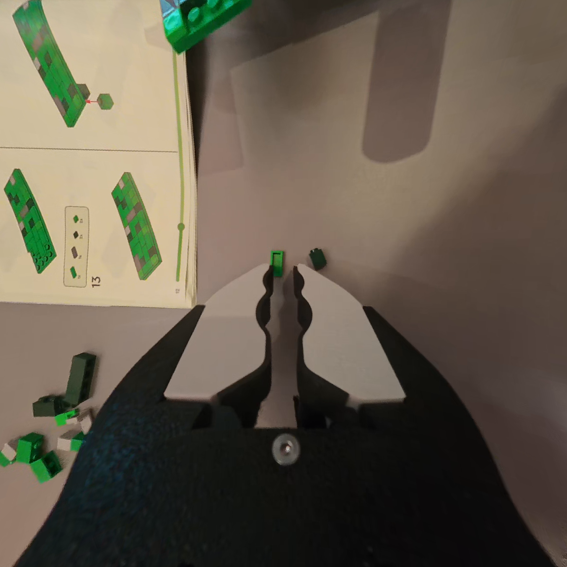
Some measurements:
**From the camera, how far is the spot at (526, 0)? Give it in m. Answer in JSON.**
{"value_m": 0.133}

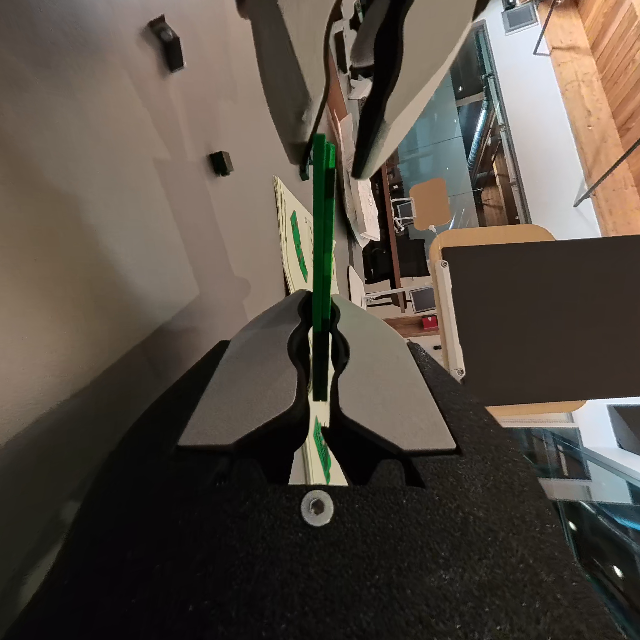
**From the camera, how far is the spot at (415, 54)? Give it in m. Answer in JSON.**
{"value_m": 0.086}

